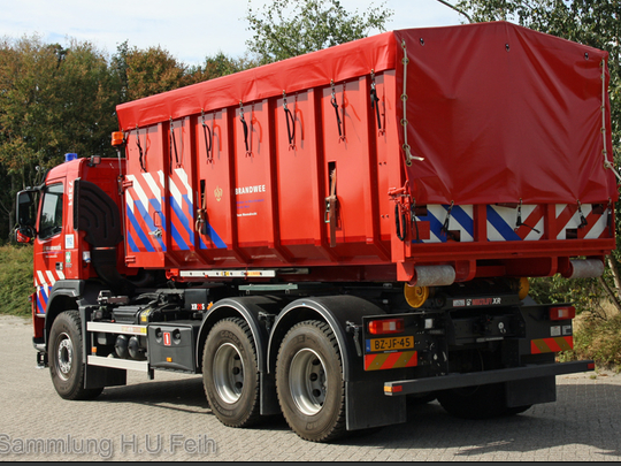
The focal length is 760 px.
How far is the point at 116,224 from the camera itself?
10517 millimetres

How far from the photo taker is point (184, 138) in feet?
29.3

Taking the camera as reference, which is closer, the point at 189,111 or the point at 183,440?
the point at 183,440

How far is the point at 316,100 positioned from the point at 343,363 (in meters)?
2.50

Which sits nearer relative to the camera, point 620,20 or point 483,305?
point 483,305

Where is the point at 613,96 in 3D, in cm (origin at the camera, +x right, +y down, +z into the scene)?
(447, -202, 1109)

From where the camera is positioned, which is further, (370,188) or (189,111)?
(189,111)

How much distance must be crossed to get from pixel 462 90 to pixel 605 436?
337 centimetres

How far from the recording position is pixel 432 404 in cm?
908

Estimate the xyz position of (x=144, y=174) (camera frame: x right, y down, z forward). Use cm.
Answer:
(-209, -74, 961)

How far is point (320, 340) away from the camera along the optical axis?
21.8 feet

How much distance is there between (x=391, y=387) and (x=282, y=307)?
1704 mm

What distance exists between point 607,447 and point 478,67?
3446 mm

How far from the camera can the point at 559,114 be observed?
7133 mm

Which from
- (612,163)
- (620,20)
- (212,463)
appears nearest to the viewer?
(212,463)

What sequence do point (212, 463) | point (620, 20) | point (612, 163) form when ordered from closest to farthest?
1. point (212, 463)
2. point (612, 163)
3. point (620, 20)

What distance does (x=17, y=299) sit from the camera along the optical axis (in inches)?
1074

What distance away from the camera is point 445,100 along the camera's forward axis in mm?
6500

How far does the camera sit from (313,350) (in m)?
6.74

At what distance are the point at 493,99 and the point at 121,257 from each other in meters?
5.88

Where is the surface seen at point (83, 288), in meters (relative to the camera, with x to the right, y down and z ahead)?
(-3.11, 0.76, 10.46)

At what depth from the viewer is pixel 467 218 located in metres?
6.56

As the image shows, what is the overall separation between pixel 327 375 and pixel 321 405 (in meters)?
0.44
